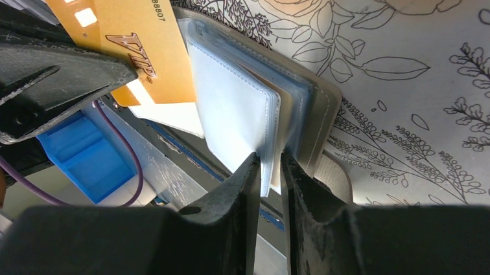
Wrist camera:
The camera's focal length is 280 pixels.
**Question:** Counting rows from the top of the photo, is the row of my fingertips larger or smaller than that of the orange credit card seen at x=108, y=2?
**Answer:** larger

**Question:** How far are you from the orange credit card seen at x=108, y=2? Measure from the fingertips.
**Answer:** 10.5 cm

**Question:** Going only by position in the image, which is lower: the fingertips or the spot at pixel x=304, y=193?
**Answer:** the spot at pixel x=304, y=193

